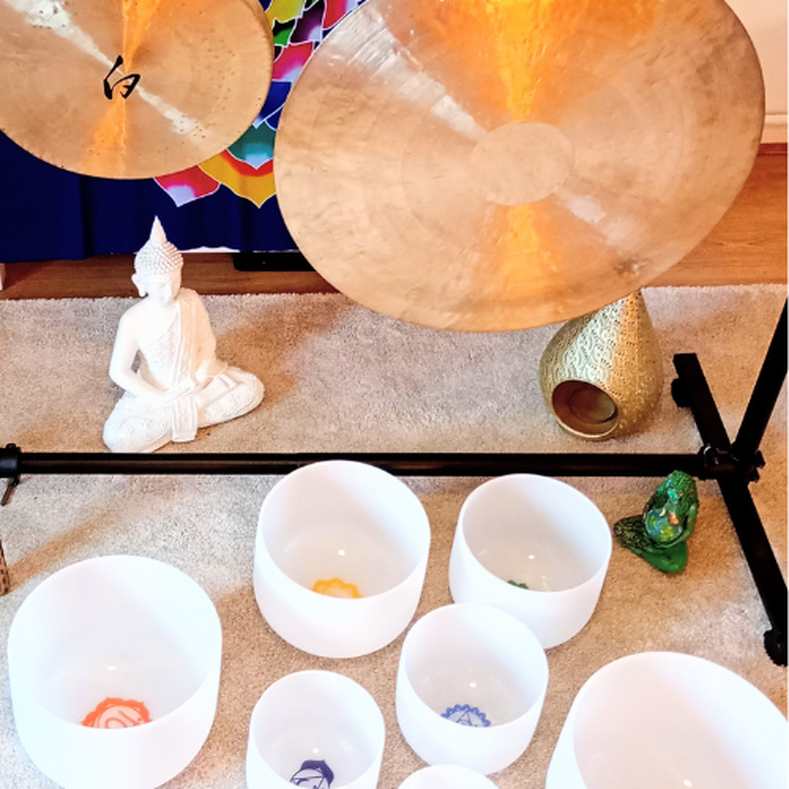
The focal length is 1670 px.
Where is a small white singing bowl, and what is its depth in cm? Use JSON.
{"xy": [340, 559], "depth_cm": 244.4}
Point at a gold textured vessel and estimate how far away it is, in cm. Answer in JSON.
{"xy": [605, 371], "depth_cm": 254.7}
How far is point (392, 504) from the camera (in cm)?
240.6
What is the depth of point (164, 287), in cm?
243.7
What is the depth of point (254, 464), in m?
2.434
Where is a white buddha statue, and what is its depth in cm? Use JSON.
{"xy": [171, 362], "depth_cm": 252.4}
